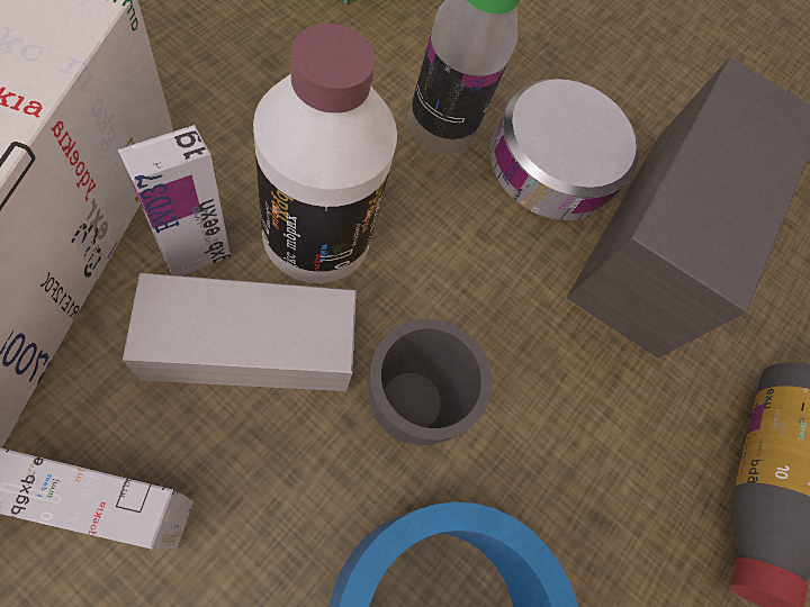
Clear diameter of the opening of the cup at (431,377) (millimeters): 44
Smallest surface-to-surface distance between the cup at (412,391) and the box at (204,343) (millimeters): 7
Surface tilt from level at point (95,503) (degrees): 0
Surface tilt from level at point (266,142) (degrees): 58
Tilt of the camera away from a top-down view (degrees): 25
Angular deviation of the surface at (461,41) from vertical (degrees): 22
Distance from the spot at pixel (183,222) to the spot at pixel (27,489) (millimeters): 122
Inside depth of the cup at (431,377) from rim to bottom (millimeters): 47
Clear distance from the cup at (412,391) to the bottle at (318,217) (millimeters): 51
